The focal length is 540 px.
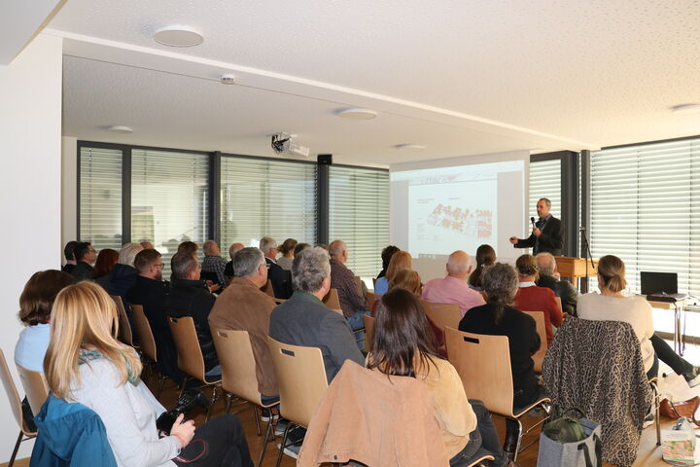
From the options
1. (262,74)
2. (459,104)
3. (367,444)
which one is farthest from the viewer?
(459,104)

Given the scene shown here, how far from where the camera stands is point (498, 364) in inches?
115

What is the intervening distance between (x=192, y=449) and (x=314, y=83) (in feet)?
11.0

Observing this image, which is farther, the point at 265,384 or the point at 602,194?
the point at 602,194

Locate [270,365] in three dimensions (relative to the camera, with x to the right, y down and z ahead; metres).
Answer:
(-0.47, 0.79, 3.23)

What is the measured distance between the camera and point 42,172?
342 centimetres

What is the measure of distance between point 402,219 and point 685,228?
4667 mm

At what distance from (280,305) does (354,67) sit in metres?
2.22

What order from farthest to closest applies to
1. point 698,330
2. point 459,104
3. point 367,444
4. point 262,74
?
point 698,330 > point 459,104 > point 262,74 > point 367,444

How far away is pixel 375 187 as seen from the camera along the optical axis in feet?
37.9

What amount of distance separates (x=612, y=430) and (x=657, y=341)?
4.59 ft

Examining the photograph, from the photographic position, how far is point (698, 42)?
3.62 metres

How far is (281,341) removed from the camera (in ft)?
9.31

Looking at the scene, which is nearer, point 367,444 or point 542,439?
point 367,444

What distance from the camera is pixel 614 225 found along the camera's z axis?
819 cm

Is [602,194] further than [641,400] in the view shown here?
Yes

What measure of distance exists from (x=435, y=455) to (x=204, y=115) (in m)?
5.07

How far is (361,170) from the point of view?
11.1 meters

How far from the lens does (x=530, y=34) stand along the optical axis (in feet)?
11.5

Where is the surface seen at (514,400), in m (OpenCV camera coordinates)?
(0.94, 0.95, 3.07)

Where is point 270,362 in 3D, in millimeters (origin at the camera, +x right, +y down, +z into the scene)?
(-476, 775, 3246)

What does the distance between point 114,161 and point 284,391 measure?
6.47 meters

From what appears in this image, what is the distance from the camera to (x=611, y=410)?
117 inches
